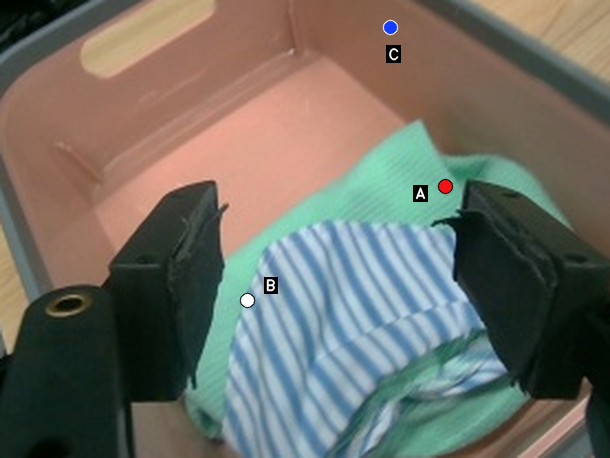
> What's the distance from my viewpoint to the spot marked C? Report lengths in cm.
23.3 centimetres
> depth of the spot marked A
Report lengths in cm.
22.3 centimetres
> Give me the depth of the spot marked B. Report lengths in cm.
21.0 centimetres
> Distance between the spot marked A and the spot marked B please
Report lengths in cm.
10.5 centimetres
